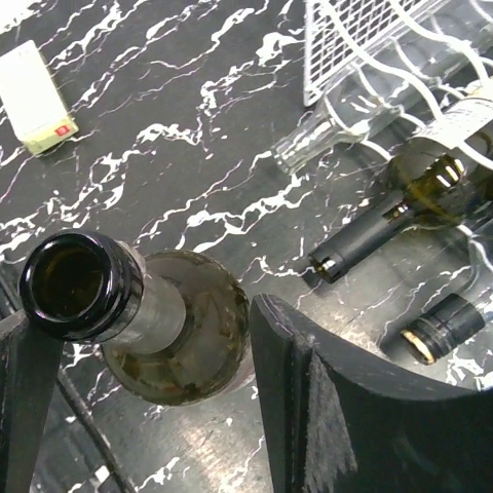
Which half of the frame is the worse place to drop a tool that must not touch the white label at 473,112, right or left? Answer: right
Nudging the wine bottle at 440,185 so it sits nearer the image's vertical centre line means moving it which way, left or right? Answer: left
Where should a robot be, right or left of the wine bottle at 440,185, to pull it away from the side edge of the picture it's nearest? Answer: left
